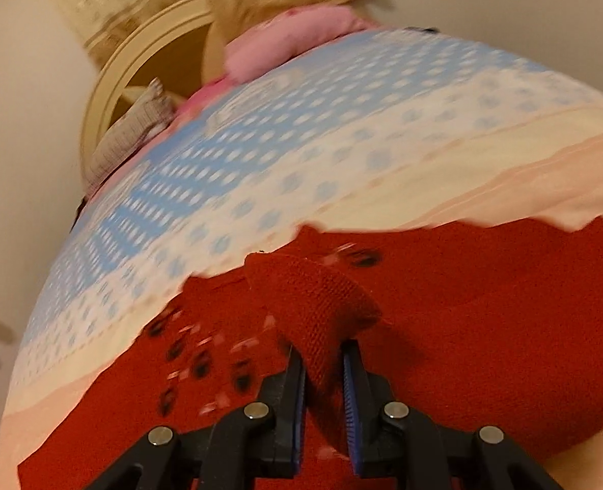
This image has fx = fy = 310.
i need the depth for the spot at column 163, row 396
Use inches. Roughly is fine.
Around 10 in.
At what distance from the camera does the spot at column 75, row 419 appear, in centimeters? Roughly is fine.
Estimated at 29 cm.
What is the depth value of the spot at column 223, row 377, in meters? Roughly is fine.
0.23 m, roughly.
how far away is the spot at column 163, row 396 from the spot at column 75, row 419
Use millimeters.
It's about 206 mm.
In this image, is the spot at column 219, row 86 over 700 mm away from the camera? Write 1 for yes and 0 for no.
1
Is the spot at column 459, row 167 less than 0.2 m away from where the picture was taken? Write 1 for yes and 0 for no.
0
